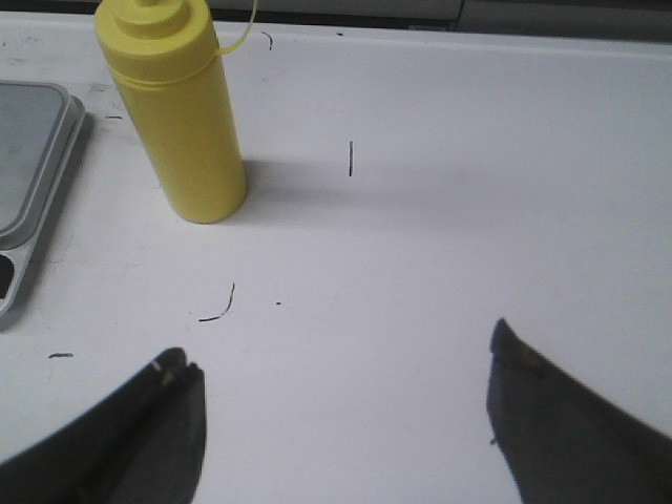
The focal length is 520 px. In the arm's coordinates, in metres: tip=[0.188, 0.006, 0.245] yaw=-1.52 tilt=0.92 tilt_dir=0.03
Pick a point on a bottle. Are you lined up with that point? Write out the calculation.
Bottle: pixel (160, 44)
Going straight down, the gripper lands at: (342, 499)
Error right in the image ~ -0.089 m
Error up in the image ~ 0.193 m
Image right, in the arm's axes = (cos(yaw), sin(yaw)) = (cos(-1.52), sin(-1.52)) = (0.051, -0.999)
Image up, in the arm's axes = (-sin(yaw), cos(yaw)) = (0.999, 0.051)
Move = error right * image right + error up * image up = -0.089 * (0.051, -0.999) + 0.193 * (0.999, 0.051) = (0.188, 0.099) m
Goal = tip + move = (0.188, 0.006) + (0.188, 0.099) = (0.376, 0.105) m
Length of the move = sqrt(0.188**2 + 0.099**2) = 0.212 m
Lined up (within 0.02 m)? 0.212 >= 0.02, so no
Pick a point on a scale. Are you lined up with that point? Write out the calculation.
Scale: pixel (40, 116)
Going straight down, the gripper lands at: (342, 499)
Error right in the image ~ -0.226 m
Error up in the image ~ 0.264 m
Image right, in the arm's axes = (cos(yaw), sin(yaw)) = (cos(-1.52), sin(-1.52)) = (0.051, -0.999)
Image up, in the arm's axes = (-sin(yaw), cos(yaw)) = (0.999, 0.051)
Move = error right * image right + error up * image up = -0.226 * (0.051, -0.999) + 0.264 * (0.999, 0.051) = (0.252, 0.239) m
Goal = tip + move = (0.188, 0.006) + (0.252, 0.239) = (0.440, 0.245) m
Length of the move = sqrt(0.252**2 + 0.239**2) = 0.347 m
Lined up (within 0.02 m)? 0.347 >= 0.02, so no
